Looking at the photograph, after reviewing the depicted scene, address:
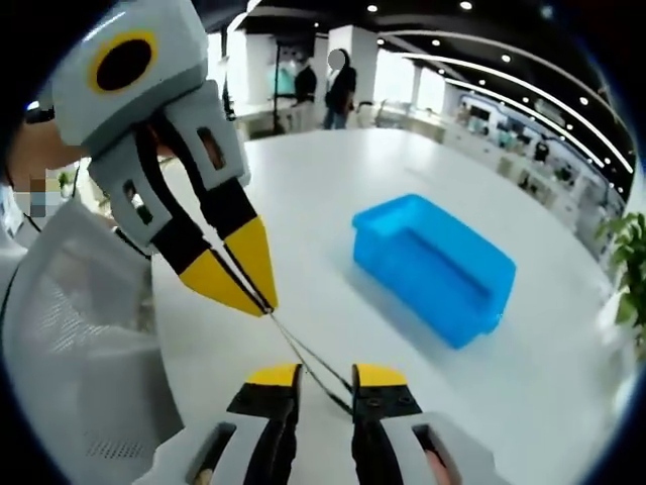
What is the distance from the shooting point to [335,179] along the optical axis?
40.3 cm

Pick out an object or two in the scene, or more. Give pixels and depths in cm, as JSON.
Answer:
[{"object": "tweezers", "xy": [338, 401], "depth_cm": 13.7}]

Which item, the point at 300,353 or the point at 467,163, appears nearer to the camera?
the point at 300,353

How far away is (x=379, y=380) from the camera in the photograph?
0.082 metres

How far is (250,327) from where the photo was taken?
0.179 metres

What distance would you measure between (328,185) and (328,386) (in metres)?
0.332

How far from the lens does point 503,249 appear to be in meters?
0.281

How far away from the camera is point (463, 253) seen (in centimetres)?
23.0

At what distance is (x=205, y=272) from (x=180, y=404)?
5.36 inches

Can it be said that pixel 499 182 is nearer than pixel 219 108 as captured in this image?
No

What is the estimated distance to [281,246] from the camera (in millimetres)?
258

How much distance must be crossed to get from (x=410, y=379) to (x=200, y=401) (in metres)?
0.177

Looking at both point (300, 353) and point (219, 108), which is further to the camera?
point (300, 353)

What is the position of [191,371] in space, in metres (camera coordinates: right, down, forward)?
(-0.118, 0.100, 0.140)

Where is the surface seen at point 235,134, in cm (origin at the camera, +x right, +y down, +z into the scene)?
(-4.4, -6.0, 8.6)

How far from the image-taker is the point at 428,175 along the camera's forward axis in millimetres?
473

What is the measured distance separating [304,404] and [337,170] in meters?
0.433

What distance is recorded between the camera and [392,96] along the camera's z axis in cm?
341.4
